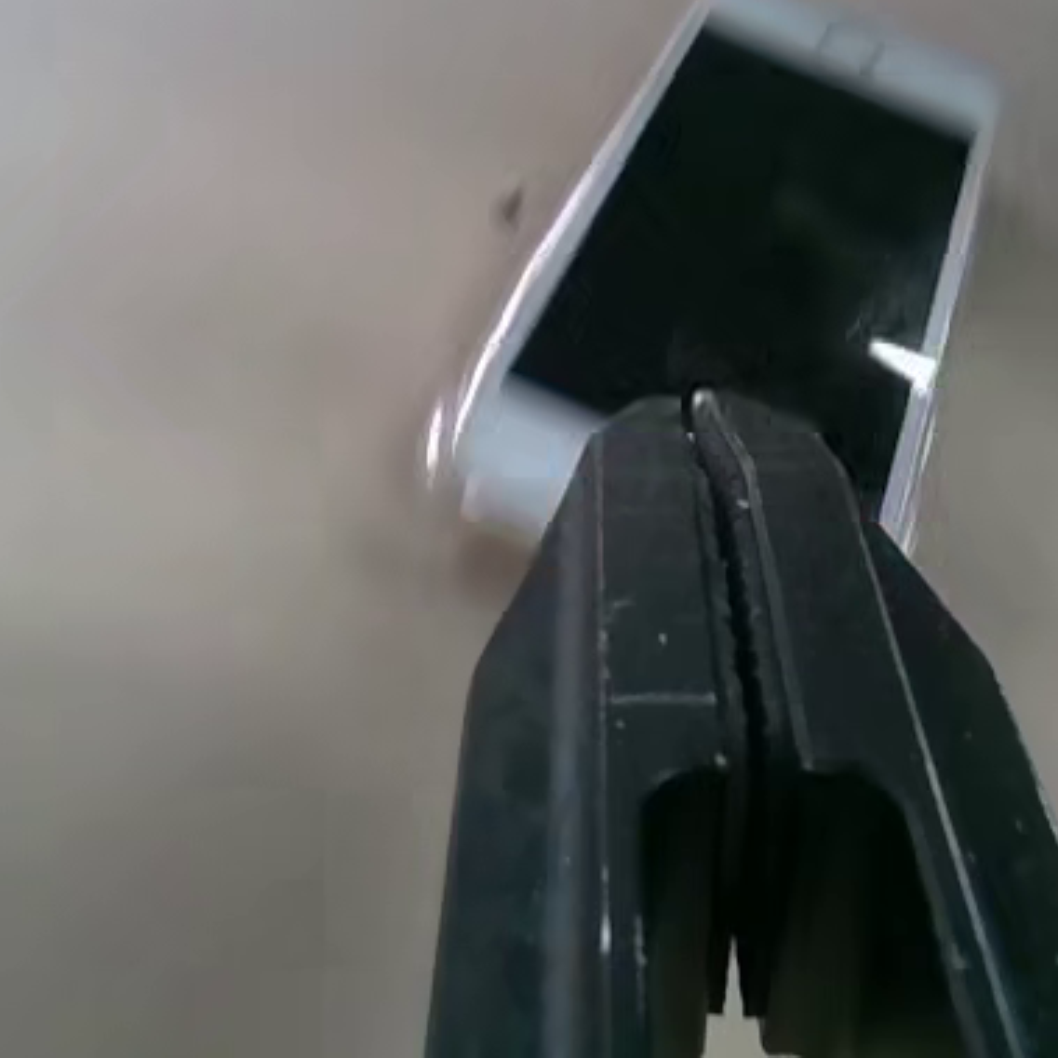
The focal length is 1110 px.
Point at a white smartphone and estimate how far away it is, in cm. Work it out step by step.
Pixel: (657, 263)
Edges: (541, 240), (946, 323)
Span in pixels = sqrt((946 - 541)^2 + (323 - 240)^2) = 413 px
True span: about 6.1 cm
Depth = focal length * true span / span in pixels = 1110 * 6.1 / 413 = 16.4 cm
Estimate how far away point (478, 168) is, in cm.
16.7
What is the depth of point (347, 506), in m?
0.127
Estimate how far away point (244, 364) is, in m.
0.136
